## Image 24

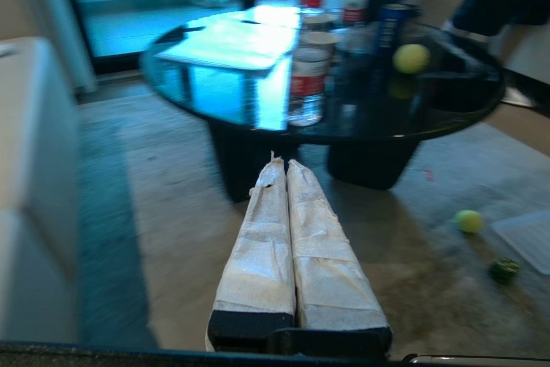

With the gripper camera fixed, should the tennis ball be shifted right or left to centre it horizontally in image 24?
Left.

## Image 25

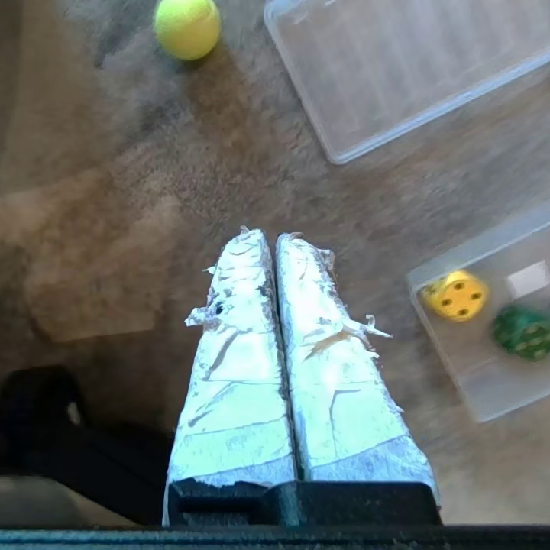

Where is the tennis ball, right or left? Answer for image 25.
Left.

